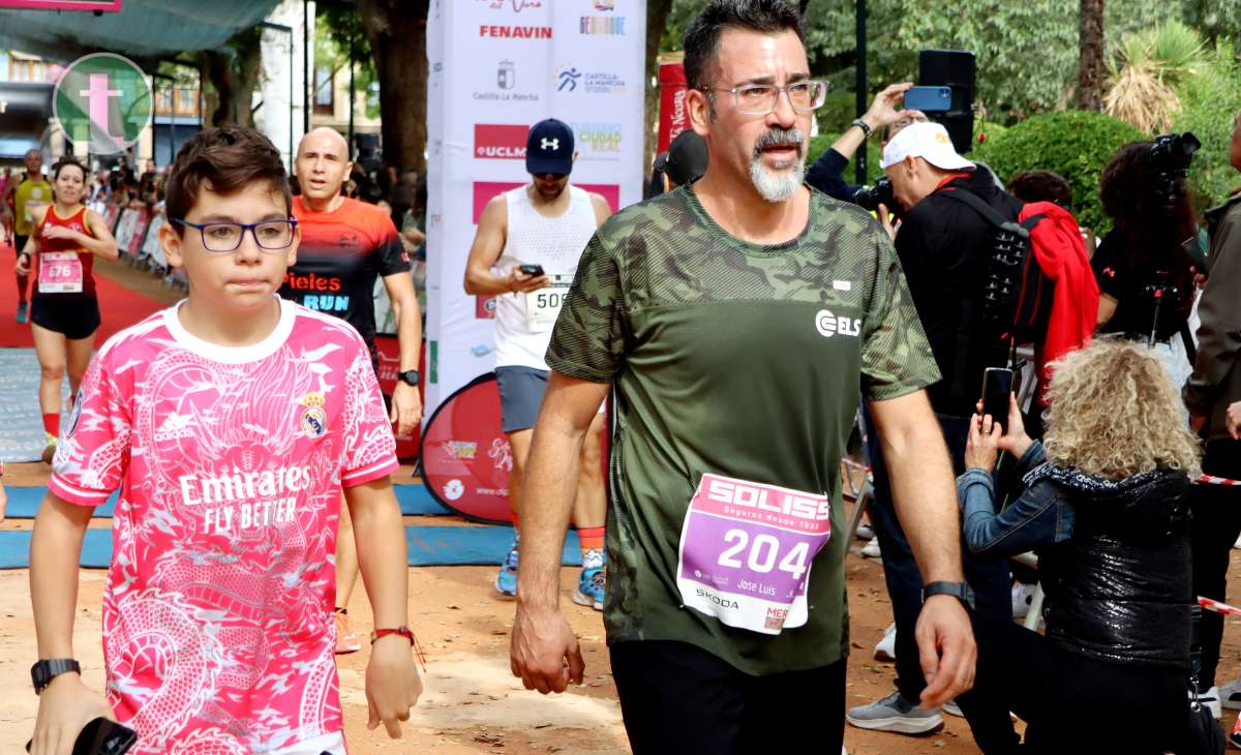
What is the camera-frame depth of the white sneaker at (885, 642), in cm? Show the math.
Edges: (889, 624), (888, 662)
Actual span across the line of sight ≈ 16.2 cm
Span in the image = √((889 - 888)² + (662 - 624)²) = 38 px
Focal length ≈ 1730 px
Distance = focal length · actual span / span in the image = 1730 · 16.2 / 38 = 737.5 cm
